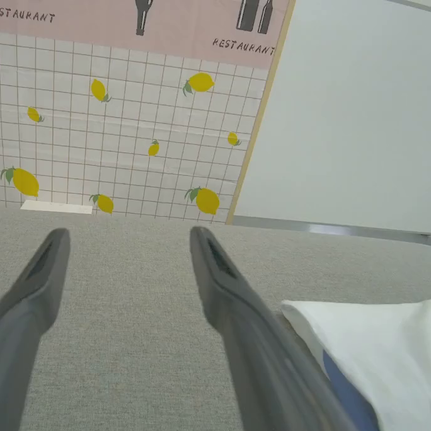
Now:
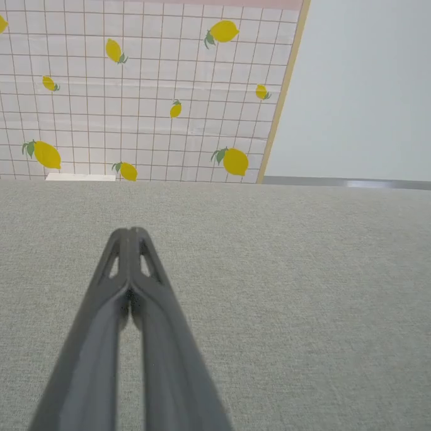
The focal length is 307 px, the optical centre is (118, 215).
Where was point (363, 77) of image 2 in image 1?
[323, 131]
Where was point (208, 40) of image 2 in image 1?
[186, 89]
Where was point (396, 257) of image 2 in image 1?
[348, 300]
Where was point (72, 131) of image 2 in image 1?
[53, 161]
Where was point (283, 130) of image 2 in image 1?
[252, 174]
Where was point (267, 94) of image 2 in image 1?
[238, 141]
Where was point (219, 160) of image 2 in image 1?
[192, 198]
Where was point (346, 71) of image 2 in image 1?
[308, 125]
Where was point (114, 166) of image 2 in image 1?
[92, 198]
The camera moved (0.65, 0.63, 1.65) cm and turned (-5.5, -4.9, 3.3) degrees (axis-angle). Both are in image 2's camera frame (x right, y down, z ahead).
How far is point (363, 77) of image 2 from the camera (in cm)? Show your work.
Match in image 1: (323, 131)
Lens distortion: too large to triangulate
Estimated depth ≈ 97.2 cm
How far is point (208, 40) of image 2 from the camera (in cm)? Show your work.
Match in image 1: (186, 89)
Lens distortion: small
Corrected for the turn = (186, 89) rotated by (5.5, 4.9, -3.3) degrees = (209, 45)
Shift in y = 45 − 40 = 5 px, too small to triangulate
Estimated depth ≈ 79.3 cm
